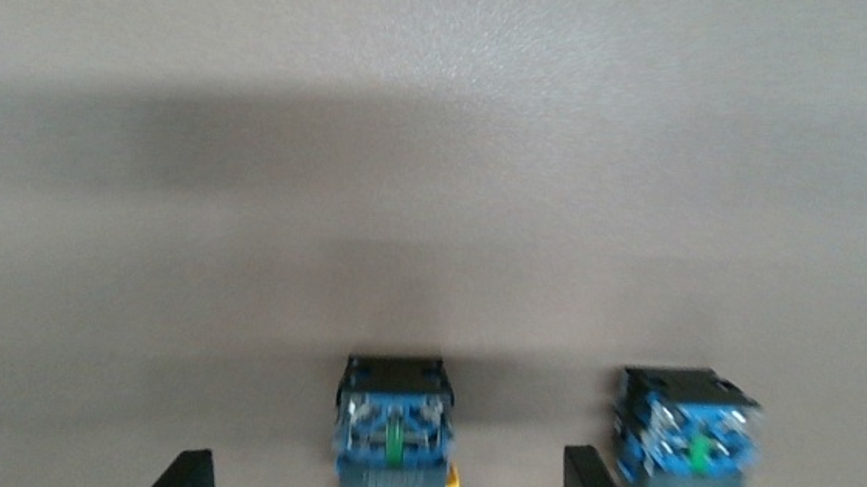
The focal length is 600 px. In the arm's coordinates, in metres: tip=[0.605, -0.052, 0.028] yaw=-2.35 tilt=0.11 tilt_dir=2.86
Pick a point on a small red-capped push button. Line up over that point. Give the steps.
Small red-capped push button: pixel (390, 486)
Spot straight below the gripper: (389, 436)
Error right in the image ≈ -0.001 m
Error up in the image ≈ -0.016 m
Image right, in the arm's axes = (cos(yaw), sin(yaw)) = (cos(-2.35), sin(-2.35)) = (-0.703, -0.711)
Image up, in the arm's axes = (-sin(yaw), cos(yaw)) = (0.711, -0.703)
Move = error right · image right + error up · image up = -0.001 · (-0.703, -0.711) + (-0.016) · (0.711, -0.703) = (-0.011, 0.012) m
Goal = tip + move = (0.605, -0.052) + (-0.011, 0.012) = (0.594, -0.040) m
Distance to move = √((-0.011)² + 0.012²) = 0.016 m
Lined up to begin with (within 0.02 m)? 0.016 < 0.02, so yes
